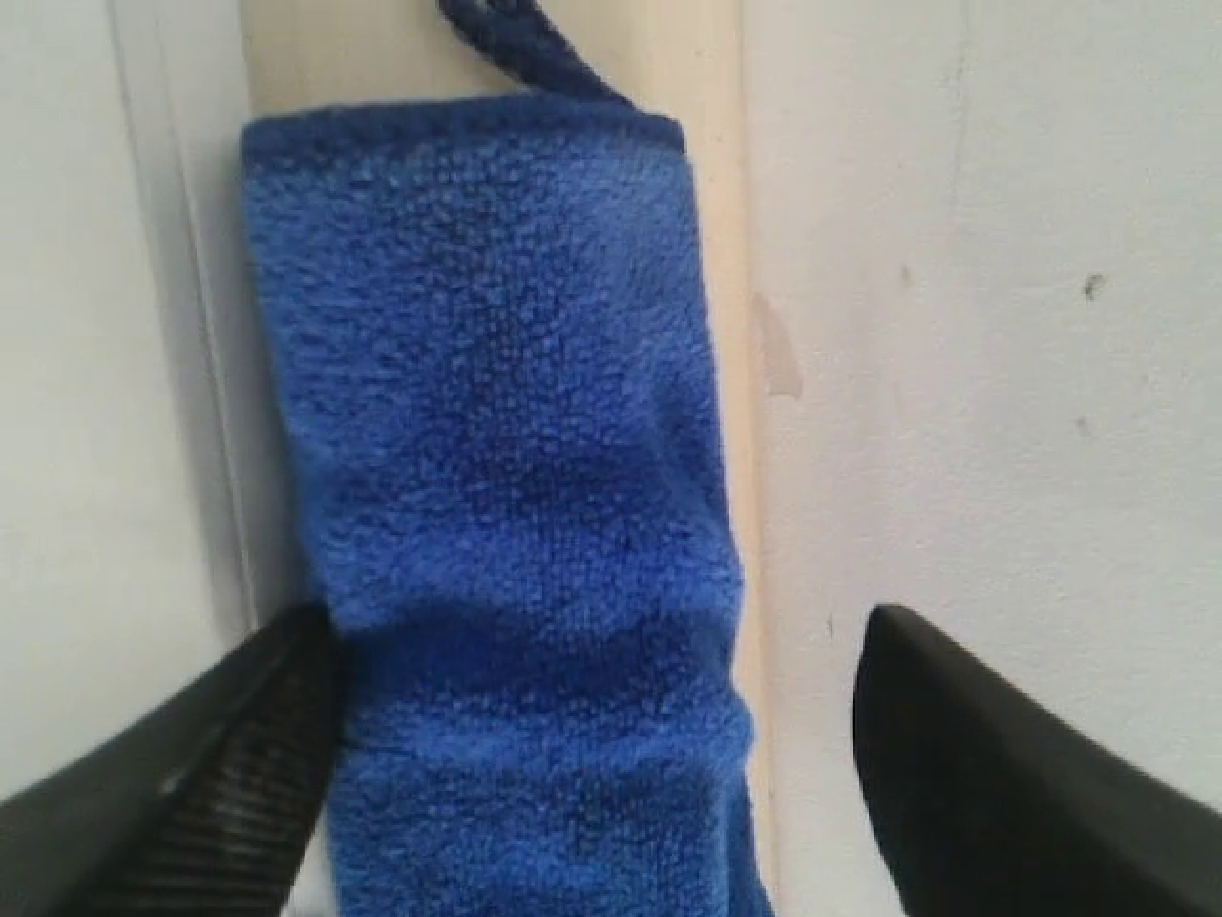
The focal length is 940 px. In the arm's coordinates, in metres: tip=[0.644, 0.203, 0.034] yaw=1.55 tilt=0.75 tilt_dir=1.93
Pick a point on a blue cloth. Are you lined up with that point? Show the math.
Blue cloth: pixel (499, 421)
Where the gripper would land, going straight down: (604, 670)
Gap right in the image ≈ -0.016 m
Gap up in the image ≈ 0.033 m
Image right, in the arm's axes = (cos(yaw), sin(yaw)) = (cos(1.55), sin(1.55)) = (0.021, 1.000)
Image up, in the arm's axes = (-sin(yaw), cos(yaw)) = (-1.000, 0.021)
Move = gap right · image right + gap up · image up = -0.016 · (0.021, 1.000) + 0.033 · (-1.000, 0.021) = (-0.033, -0.015) m
Goal = tip + move = (0.644, 0.203) + (-0.033, -0.015) = (0.611, 0.188) m
Distance to move = √((-0.033)² + (-0.015)²) = 0.036 m
Lined up (within 0.02 m)? 0.036 ≥ 0.02, so no
